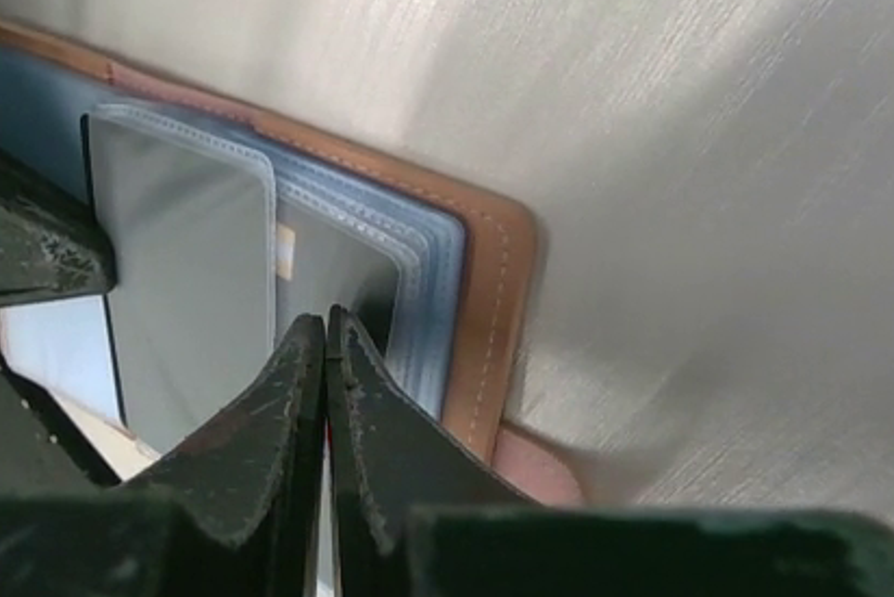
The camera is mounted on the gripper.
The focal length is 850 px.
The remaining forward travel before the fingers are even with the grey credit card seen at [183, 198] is 3.3 cm.
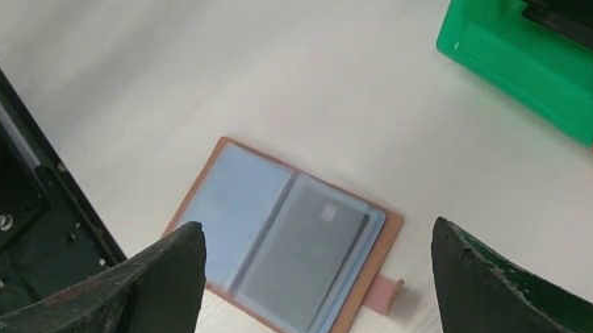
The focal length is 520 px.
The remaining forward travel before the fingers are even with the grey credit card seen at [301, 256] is 9.1 cm.
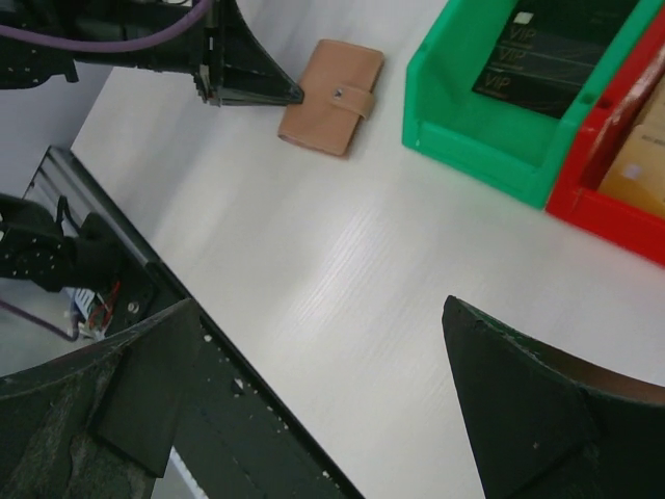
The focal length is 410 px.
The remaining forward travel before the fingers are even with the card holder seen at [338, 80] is 29.4 cm.
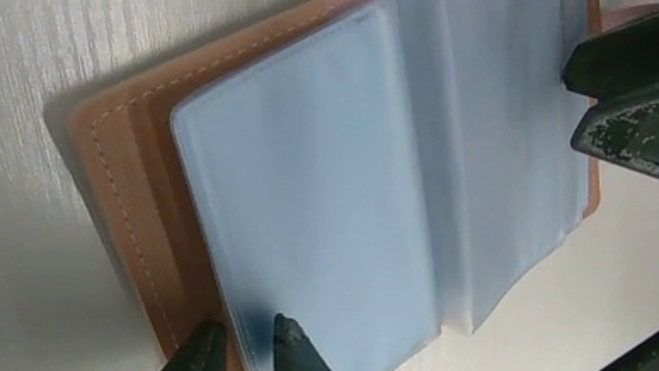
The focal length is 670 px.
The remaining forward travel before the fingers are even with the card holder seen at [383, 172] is 3.4 cm.
